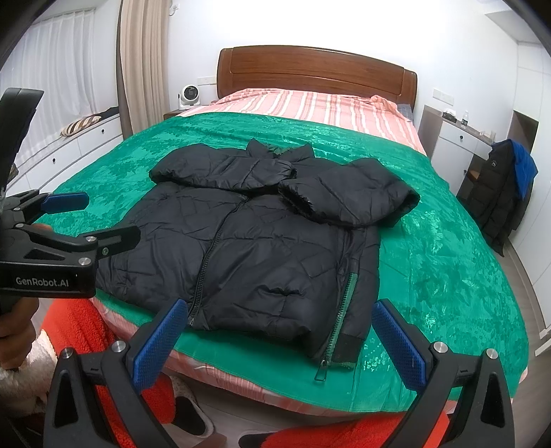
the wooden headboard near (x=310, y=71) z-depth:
1650 mm.
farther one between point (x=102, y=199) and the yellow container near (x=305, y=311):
Can't see any yellow container.
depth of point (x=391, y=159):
834 mm.
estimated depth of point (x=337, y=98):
1571 mm.
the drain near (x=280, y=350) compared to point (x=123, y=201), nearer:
No drain in this image.
